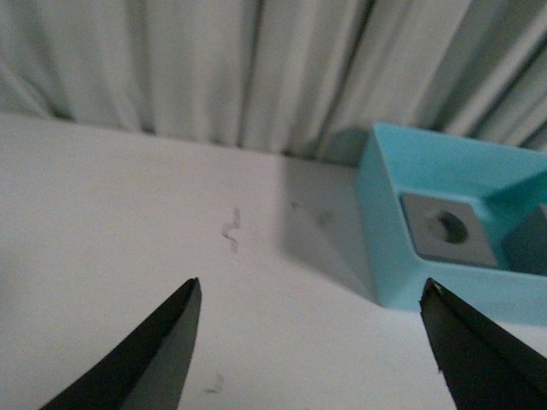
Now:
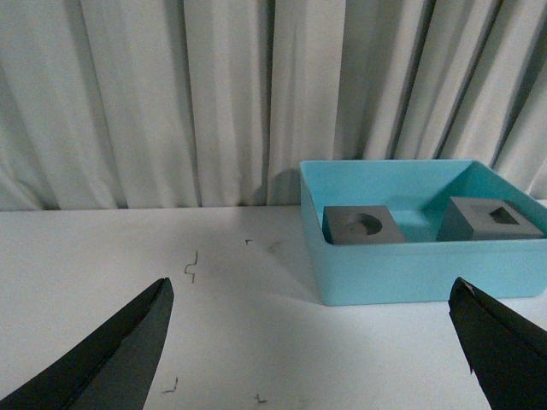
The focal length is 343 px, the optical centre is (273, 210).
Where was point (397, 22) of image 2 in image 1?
out of view
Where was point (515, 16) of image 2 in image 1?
out of view
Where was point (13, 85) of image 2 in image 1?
out of view
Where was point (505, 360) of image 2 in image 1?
on the gripper
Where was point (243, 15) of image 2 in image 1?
out of view
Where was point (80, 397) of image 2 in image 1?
on the gripper
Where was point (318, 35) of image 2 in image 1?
out of view
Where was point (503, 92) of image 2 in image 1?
out of view
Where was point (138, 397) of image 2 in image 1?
on the gripper
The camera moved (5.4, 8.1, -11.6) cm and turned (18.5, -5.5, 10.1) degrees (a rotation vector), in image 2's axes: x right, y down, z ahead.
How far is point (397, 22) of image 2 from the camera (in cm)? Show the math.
Match in image 1: out of view, so can't triangulate
Depth by eye ≈ 47.6 cm
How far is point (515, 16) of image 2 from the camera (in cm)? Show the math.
Match in image 1: out of view, so can't triangulate
Depth by eye ≈ 47.1 cm
